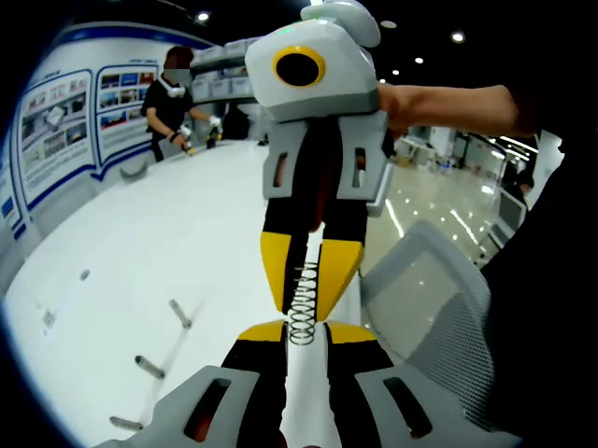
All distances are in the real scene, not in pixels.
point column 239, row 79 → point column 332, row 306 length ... 2.596 m
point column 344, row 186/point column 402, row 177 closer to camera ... point column 344, row 186
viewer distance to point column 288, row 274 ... 0.107 m
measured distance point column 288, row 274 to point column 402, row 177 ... 4.432 m
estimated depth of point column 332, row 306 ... 0.097 m
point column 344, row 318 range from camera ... 0.273 m
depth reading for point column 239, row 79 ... 1.786 m
